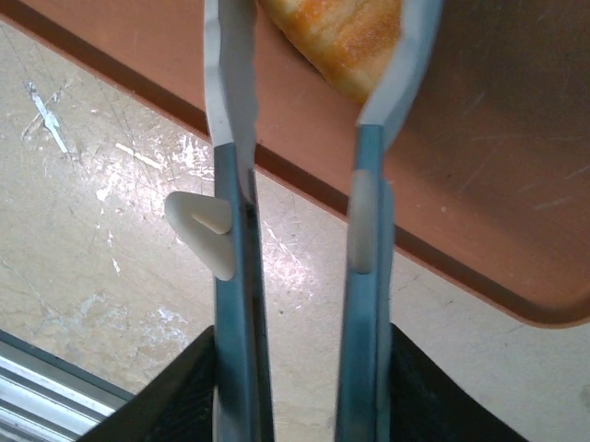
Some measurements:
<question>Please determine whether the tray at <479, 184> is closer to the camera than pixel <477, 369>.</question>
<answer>yes</answer>
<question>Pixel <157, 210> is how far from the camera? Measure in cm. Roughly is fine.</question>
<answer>Pixel <157, 210> sits about 20 cm away.</answer>
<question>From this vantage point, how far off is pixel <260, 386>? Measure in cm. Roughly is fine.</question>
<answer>Around 9 cm.</answer>
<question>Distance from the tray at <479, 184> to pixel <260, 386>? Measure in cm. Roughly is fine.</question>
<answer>Around 15 cm, point to point.</answer>
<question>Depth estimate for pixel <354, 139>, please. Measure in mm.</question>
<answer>The camera is 176 mm from pixel <354, 139>.</answer>
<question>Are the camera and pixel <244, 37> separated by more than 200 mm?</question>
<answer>no</answer>
